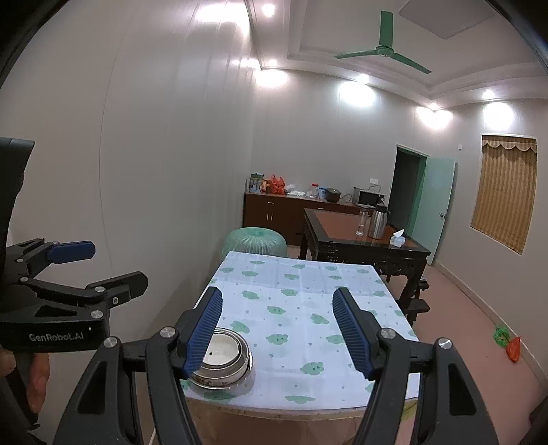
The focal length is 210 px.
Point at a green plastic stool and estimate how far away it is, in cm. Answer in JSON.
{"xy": [250, 240], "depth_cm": 172.0}
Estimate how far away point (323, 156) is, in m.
3.260
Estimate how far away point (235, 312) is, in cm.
67.6
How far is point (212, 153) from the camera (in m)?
1.407
